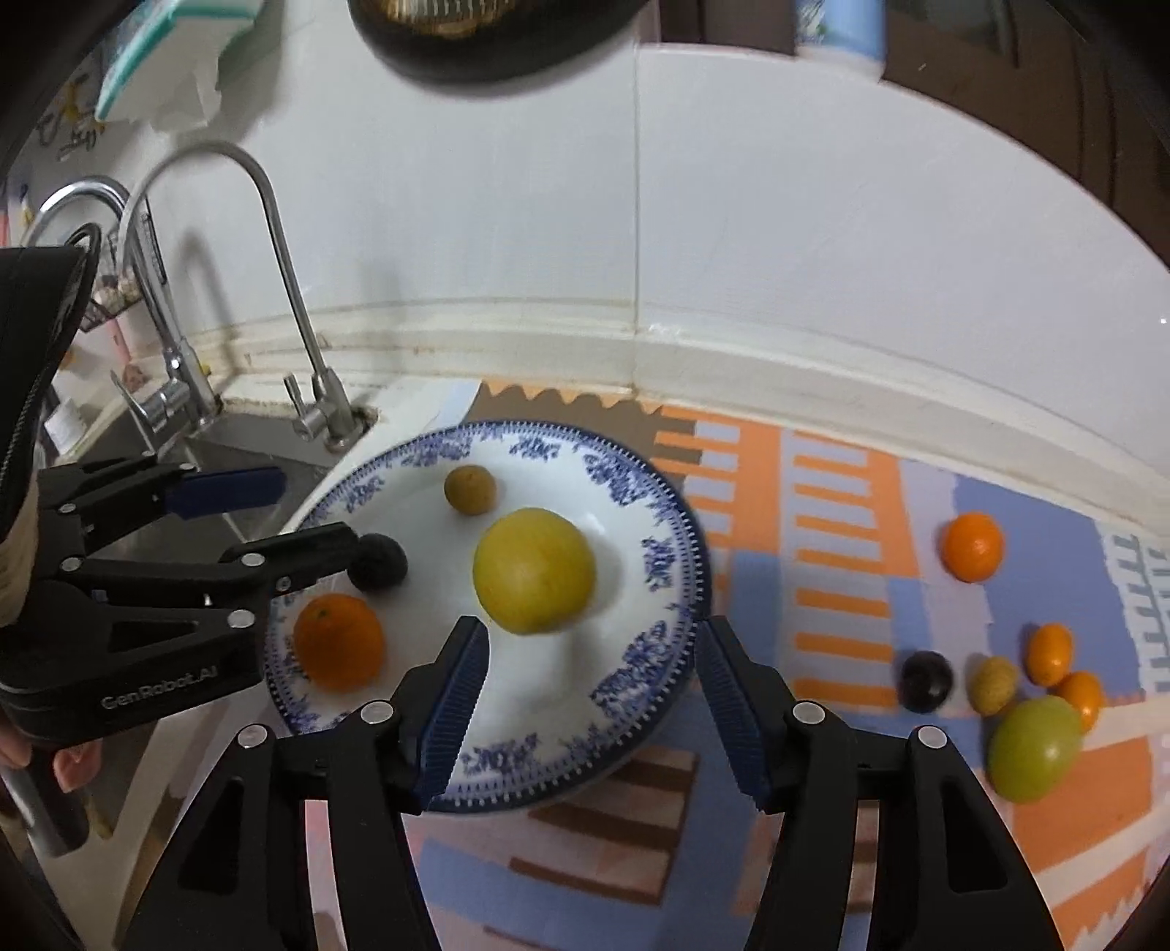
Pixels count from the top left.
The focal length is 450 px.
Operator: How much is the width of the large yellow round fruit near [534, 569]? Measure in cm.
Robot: 4.9 cm
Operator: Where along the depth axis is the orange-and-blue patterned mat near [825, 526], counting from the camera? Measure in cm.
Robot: 22.2 cm
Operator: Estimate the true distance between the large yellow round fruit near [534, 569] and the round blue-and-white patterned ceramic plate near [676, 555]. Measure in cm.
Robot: 6.8 cm
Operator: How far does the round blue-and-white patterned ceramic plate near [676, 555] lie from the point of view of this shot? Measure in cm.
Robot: 19.9 cm
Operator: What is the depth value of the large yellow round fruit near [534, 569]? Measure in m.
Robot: 0.165 m
